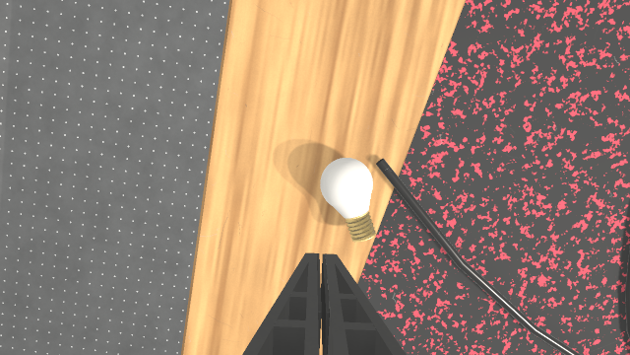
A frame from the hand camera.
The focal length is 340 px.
(1) I need to know which of the bulb at pixel (349, 195) and the spot at (48, 200) is farther from the camera.
Solution: spot at (48, 200)
(2) How long would a straight line from the spot at (188, 67) to the bulb at pixel (349, 195) be? In metres, please. Just the number.
Solution: 0.801
(3) Any idea how far the spot at (48, 200) is from the spot at (61, 79)? In metres, please. Just the number.
Solution: 0.310
